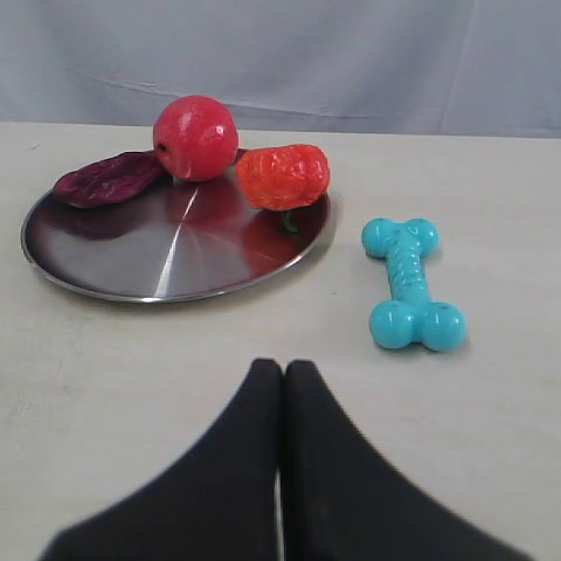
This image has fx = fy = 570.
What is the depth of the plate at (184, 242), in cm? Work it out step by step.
Physical span: about 24.6 cm
Edges: (26, 256), (330, 221)
Span in the image = sqrt((330 - 26)^2 + (256 - 221)^2) = 306 px
Depth = focal length * physical span / span in the image = 570 * 24.6 / 306 = 45.8 cm
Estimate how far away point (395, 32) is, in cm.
95.2
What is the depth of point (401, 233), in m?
0.446
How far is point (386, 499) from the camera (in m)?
0.069
